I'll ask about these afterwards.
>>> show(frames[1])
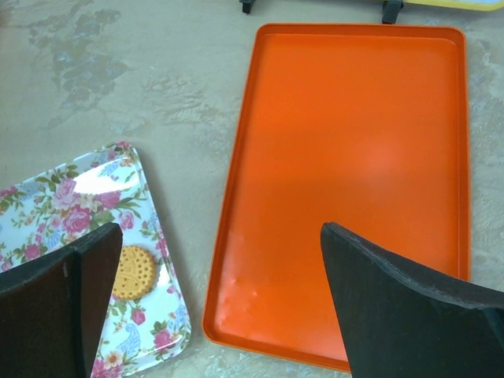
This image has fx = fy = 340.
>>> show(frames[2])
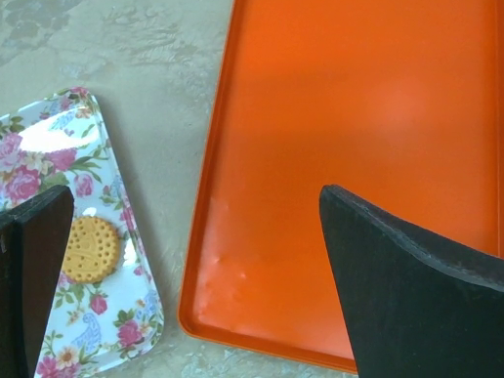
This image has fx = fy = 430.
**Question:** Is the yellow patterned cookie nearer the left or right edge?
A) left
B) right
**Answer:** A) left

